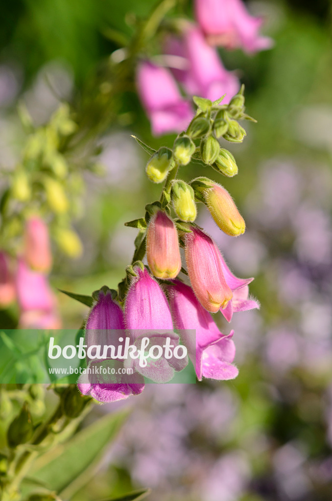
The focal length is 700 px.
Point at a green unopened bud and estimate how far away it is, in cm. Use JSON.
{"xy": [20, 428], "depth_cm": 25.2}
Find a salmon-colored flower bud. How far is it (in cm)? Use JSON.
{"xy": [206, 270], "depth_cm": 24.2}
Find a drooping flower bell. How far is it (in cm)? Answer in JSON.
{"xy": [151, 325], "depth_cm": 23.1}
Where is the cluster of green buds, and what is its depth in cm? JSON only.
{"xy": [193, 192], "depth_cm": 23.2}
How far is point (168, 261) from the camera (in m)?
0.230
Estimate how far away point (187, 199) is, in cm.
22.7
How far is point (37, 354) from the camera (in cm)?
27.8
